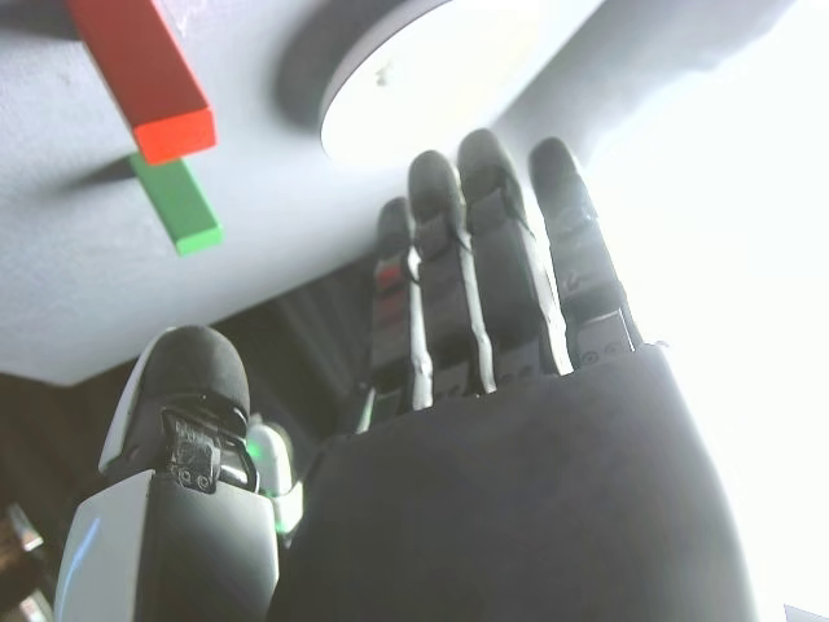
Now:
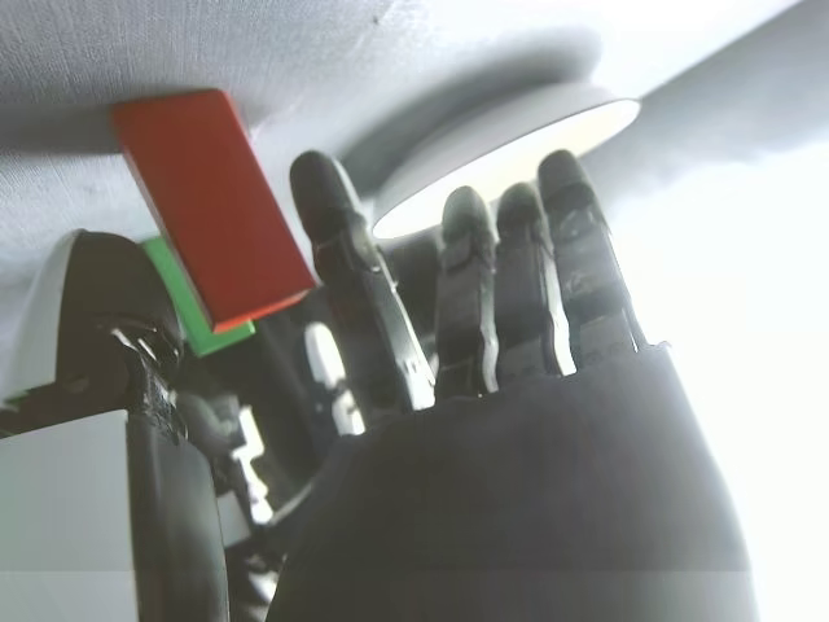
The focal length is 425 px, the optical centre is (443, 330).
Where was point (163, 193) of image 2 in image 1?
[95, 43]
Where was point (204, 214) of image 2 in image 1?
[122, 56]
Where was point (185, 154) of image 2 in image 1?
[110, 18]
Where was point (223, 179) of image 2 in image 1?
[136, 33]
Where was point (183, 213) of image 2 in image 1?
[108, 55]
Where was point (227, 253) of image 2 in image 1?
[139, 81]
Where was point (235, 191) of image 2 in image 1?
[145, 40]
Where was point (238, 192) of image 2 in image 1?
[148, 41]
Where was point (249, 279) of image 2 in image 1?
[155, 98]
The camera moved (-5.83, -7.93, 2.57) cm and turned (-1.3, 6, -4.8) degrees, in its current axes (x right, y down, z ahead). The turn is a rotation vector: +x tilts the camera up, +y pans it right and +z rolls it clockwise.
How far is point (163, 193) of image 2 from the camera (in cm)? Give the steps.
Same point in image 1: (95, 43)
Lens distortion: too large to triangulate
Estimated depth ≈ 10.1 cm
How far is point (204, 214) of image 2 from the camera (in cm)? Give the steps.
Same point in image 1: (122, 56)
Lens distortion: small
With the camera's turn undone = (122, 56) rotated by (1.3, -6, 4.8) degrees = (68, -14)
Shift in y = -14 − 214 = -228 px
Pixels from centre = -14 − 330 = -344 px
Depth = (focal length × move down − pixels from centre × move ahead) ÷ shift = (425 × (-7.93) − (-344) × 2.57) ÷ (-228) = (-3370.25 − (-884.08)) ÷ (-228) = -2486.17 ÷ (-228) = 10.9 cm
